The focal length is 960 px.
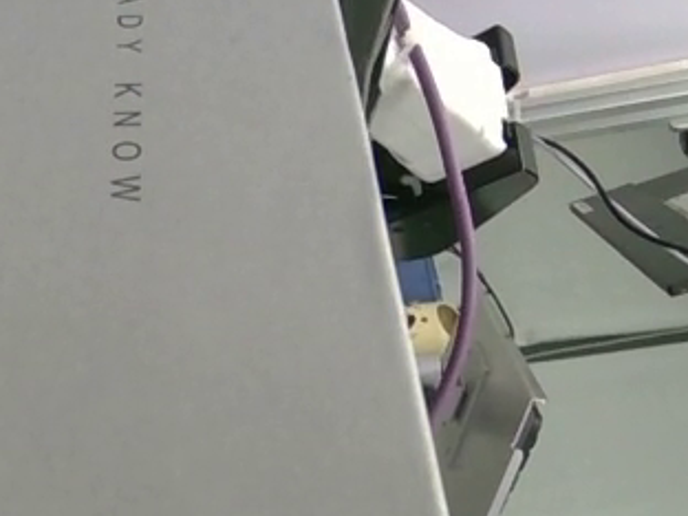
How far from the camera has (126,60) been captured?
0.132m

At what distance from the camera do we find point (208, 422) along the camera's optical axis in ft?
0.319

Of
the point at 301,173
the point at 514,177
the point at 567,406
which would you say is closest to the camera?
the point at 301,173

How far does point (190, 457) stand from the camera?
9.4 centimetres

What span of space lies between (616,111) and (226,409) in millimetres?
847

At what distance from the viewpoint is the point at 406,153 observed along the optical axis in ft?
1.708

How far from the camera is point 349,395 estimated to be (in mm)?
100

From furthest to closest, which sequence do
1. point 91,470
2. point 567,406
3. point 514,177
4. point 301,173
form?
point 567,406, point 514,177, point 301,173, point 91,470

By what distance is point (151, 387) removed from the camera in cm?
9.9

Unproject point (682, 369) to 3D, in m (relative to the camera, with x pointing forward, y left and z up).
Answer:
(3.227, -1.044, -0.362)

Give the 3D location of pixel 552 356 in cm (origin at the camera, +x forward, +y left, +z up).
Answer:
(326.1, -65.8, -32.7)

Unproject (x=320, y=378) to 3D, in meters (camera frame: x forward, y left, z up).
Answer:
(0.101, 0.003, -0.013)

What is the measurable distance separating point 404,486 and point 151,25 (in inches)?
3.08

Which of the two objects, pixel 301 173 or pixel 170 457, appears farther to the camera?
pixel 301 173

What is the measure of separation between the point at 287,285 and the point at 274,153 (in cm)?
2.2

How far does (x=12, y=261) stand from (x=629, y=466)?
10.173 ft

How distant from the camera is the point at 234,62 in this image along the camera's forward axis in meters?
0.134

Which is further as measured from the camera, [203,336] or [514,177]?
[514,177]

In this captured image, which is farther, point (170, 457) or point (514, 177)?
point (514, 177)

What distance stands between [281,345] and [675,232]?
832 mm

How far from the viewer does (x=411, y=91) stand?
0.484m

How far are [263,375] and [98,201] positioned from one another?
32 mm

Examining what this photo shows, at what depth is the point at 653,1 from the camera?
83.9 centimetres
